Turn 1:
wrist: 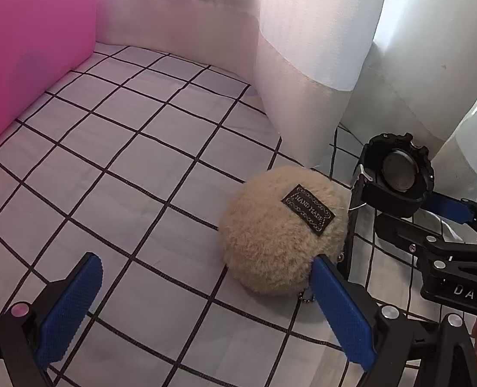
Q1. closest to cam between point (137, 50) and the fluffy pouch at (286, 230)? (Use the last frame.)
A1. the fluffy pouch at (286, 230)

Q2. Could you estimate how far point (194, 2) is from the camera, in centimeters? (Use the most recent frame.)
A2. 20 cm

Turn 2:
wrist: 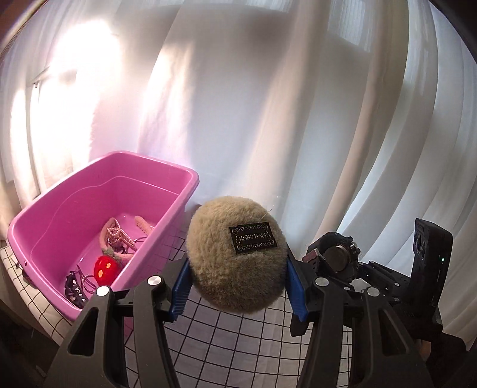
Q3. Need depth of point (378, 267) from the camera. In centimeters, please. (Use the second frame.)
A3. 17 cm

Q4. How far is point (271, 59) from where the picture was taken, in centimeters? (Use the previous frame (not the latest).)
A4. 17 cm

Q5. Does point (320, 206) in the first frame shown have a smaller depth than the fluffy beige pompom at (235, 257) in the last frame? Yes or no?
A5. no

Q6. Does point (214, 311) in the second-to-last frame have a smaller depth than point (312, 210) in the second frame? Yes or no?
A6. yes

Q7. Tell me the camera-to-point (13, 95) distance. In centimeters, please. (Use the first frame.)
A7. 13 cm

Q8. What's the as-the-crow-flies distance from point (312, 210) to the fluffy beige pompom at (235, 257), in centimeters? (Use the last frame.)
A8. 31 cm

